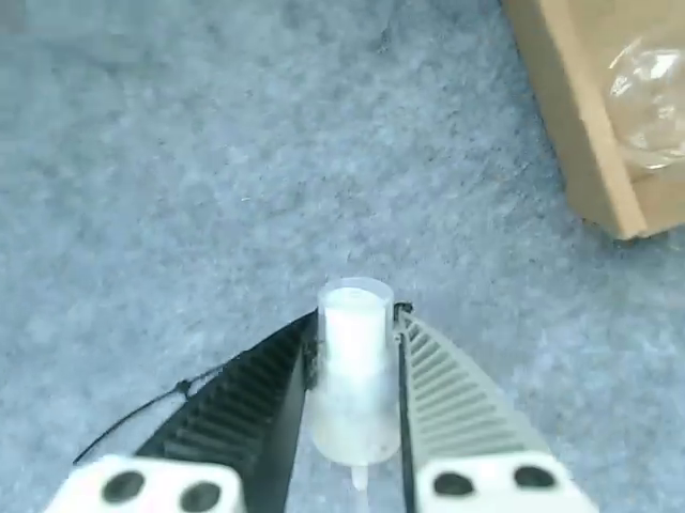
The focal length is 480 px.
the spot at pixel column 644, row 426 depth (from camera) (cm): 18.7
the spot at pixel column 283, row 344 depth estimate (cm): 12.4
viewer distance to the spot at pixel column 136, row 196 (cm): 17.7
